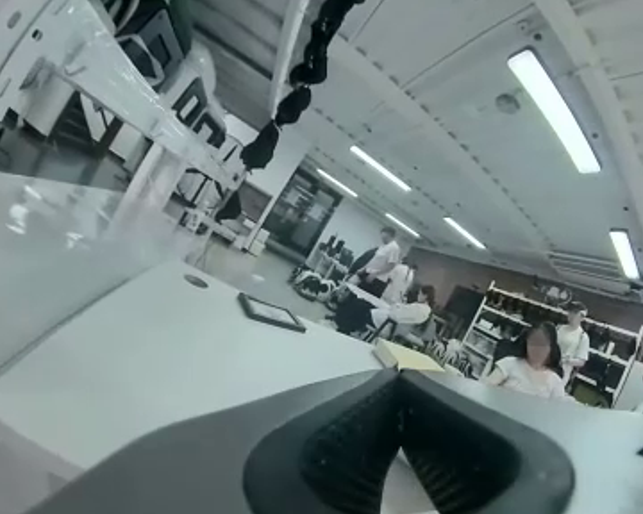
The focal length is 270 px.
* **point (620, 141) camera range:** 107.4 centimeters
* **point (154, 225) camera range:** 134.5 centimeters
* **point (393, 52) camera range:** 210.3 centimeters
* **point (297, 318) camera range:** 71.3 centimeters
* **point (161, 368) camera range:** 30.1 centimeters
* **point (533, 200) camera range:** 284.3 centimeters
